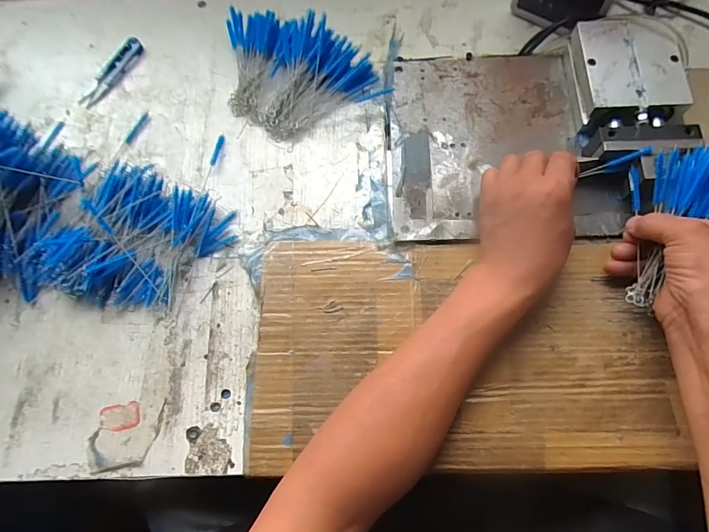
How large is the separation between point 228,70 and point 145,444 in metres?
0.42

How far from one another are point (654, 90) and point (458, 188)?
0.696 ft

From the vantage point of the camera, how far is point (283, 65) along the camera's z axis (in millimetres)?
474

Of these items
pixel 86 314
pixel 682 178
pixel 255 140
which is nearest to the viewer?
pixel 682 178

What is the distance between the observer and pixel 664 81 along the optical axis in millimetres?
381

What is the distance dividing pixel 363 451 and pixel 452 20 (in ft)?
1.67

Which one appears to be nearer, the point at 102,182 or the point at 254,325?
the point at 254,325

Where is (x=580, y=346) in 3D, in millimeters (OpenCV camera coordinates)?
(212, 75, 346)

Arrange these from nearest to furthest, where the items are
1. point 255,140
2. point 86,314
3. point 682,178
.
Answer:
point 682,178
point 86,314
point 255,140

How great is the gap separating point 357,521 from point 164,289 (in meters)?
0.28

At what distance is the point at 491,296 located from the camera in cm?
31.9

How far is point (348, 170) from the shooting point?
43.7cm

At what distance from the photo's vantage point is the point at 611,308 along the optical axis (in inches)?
13.97

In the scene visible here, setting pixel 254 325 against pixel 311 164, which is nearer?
pixel 254 325

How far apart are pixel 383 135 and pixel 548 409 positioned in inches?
12.98

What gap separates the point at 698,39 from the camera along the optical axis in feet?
1.52

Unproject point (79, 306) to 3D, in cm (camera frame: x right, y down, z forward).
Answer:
(-26.9, 4.2, 40.1)

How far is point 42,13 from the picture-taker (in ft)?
1.85

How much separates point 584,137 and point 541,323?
0.686ft

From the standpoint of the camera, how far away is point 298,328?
1.240 feet

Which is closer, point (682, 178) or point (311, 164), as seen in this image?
point (682, 178)

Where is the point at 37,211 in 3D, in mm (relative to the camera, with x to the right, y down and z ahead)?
(-331, -55, 436)

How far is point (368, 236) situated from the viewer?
15.99 inches
